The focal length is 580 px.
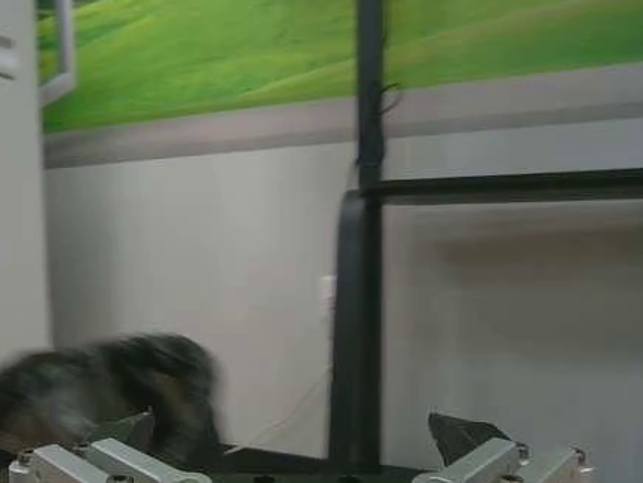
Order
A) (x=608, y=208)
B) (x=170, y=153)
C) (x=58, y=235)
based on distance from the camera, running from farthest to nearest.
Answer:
(x=58, y=235), (x=170, y=153), (x=608, y=208)

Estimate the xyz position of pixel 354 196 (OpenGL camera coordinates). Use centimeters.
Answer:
(4.6, 6.4, -88.0)

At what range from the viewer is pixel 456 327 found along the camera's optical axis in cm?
107.1

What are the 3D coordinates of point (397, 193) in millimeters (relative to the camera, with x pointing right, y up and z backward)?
(100, 62, -804)

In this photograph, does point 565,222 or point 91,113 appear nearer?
point 565,222

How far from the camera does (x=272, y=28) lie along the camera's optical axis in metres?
1.179

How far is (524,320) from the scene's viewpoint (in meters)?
1.033

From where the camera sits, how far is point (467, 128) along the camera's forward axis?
1.061 m

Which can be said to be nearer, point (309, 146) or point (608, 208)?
point (608, 208)

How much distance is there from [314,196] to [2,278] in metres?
0.598

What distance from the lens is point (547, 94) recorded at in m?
1.018

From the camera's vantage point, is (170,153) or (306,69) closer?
(306,69)

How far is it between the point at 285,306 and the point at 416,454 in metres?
0.381

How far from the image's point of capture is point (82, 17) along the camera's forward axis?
1332 mm

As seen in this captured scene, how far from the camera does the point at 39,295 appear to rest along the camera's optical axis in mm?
1057

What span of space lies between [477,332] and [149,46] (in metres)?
0.907

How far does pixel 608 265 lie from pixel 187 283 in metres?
0.807

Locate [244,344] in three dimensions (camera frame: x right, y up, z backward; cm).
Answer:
(-16.5, -21.9, -121.7)

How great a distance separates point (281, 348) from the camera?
1.187m

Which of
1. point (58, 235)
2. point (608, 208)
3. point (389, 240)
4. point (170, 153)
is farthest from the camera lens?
point (58, 235)

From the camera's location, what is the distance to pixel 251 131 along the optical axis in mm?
1198

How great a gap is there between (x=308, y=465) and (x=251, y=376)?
0.217 metres

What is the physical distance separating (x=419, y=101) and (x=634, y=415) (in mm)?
644
